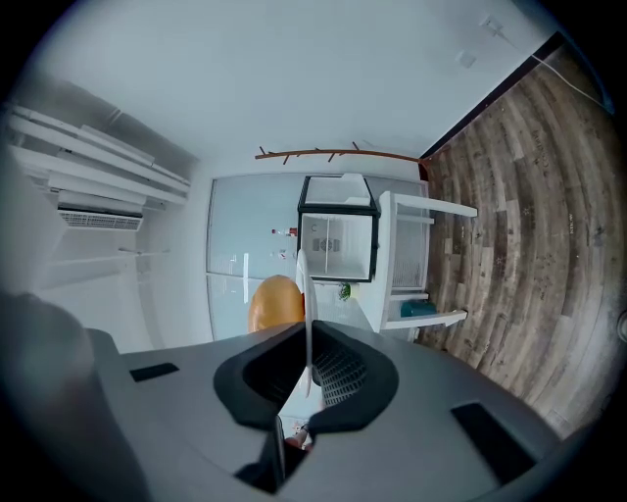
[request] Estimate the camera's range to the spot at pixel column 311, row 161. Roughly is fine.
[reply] 4 ft
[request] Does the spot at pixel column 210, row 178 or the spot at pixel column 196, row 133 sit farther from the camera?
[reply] the spot at pixel column 210, row 178
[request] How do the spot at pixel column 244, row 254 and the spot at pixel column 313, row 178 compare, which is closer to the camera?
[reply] the spot at pixel column 313, row 178
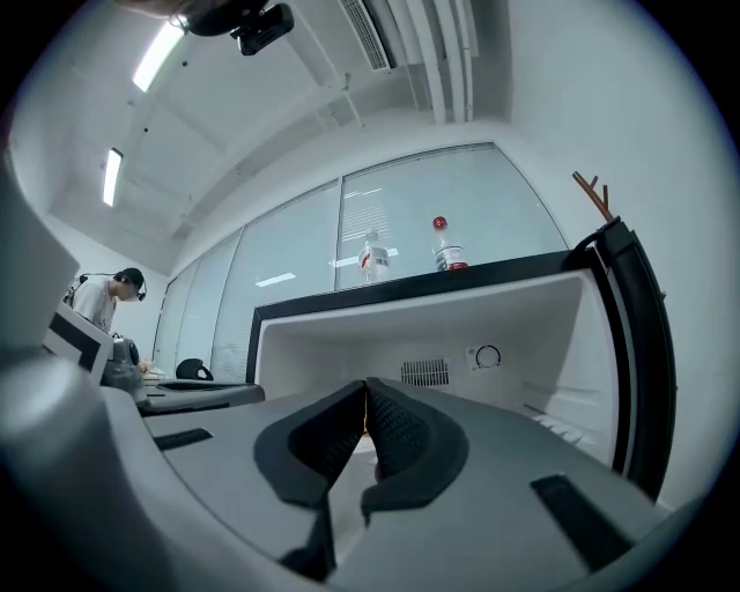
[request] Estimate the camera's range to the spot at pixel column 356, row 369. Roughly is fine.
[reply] 1 ft
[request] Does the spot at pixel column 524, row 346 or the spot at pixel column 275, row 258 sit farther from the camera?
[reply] the spot at pixel column 275, row 258
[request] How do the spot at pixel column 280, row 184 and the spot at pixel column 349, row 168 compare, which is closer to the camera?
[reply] the spot at pixel column 349, row 168
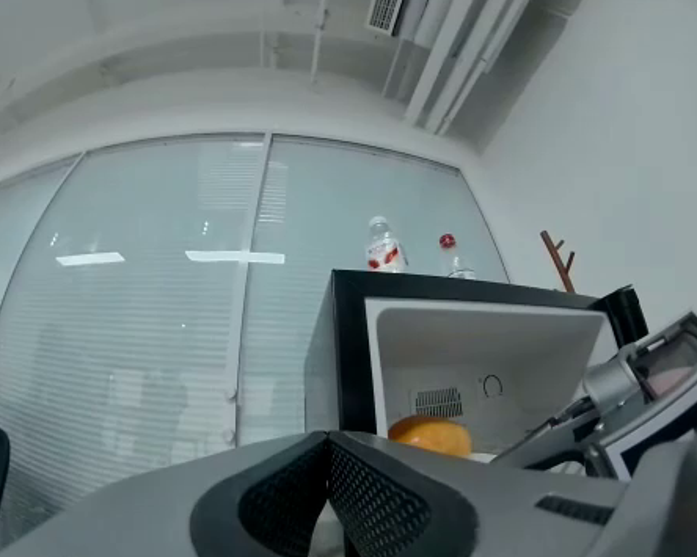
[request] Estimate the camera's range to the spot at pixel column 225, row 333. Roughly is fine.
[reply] 2 ft
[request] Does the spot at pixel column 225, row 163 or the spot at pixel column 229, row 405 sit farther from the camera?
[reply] the spot at pixel column 225, row 163
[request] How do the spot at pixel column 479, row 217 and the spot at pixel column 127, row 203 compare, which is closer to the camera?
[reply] the spot at pixel column 127, row 203
